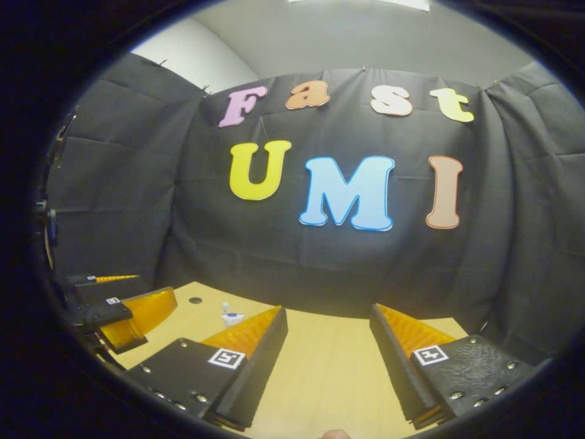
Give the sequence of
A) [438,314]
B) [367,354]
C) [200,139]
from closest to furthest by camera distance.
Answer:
[367,354]
[438,314]
[200,139]

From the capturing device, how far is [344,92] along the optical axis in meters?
0.700

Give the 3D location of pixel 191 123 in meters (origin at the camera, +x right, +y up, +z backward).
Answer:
(-0.640, 0.637, -0.916)

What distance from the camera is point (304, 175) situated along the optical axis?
725mm

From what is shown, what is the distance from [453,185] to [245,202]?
80.9 cm

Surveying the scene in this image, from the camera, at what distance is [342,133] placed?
0.685 m

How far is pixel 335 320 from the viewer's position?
529 millimetres

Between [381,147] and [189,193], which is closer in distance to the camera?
[381,147]

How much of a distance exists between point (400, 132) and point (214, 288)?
110.2 cm

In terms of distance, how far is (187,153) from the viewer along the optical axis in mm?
939

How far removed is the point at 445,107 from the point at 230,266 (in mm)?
1252

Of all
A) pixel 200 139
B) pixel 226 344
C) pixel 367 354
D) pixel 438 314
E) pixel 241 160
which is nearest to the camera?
pixel 226 344

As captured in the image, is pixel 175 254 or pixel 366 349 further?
pixel 175 254

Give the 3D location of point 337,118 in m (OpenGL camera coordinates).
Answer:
(0.165, 0.479, -0.700)

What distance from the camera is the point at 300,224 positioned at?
2.327ft

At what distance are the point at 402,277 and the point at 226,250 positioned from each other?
0.709m

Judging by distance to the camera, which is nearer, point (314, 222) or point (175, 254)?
point (314, 222)

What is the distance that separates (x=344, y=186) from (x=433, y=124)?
499 millimetres

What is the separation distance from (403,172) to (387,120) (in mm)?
276

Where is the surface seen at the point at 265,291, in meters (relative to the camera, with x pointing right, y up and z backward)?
(-0.118, -0.322, -0.730)

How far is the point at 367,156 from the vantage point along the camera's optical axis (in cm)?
63.6

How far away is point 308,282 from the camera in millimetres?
672

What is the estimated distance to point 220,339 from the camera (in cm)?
8.9
